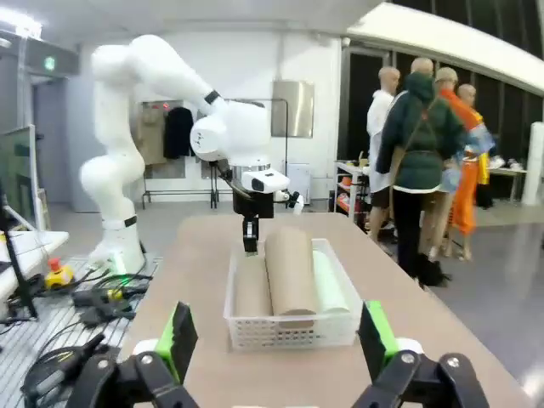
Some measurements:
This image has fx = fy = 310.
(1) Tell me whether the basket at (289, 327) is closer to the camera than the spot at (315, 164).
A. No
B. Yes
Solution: B. Yes
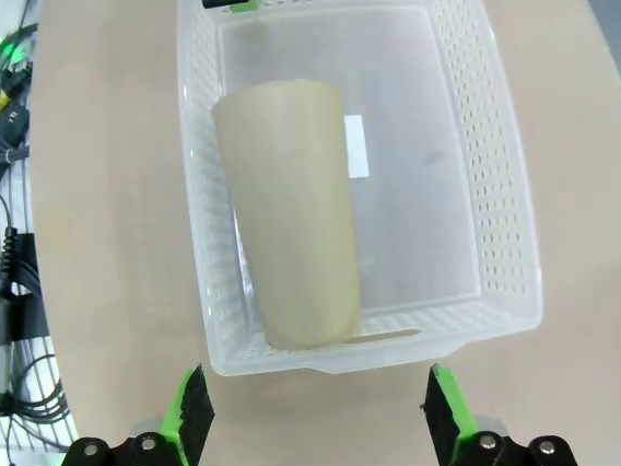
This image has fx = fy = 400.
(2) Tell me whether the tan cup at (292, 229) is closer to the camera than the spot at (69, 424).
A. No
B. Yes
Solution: B. Yes
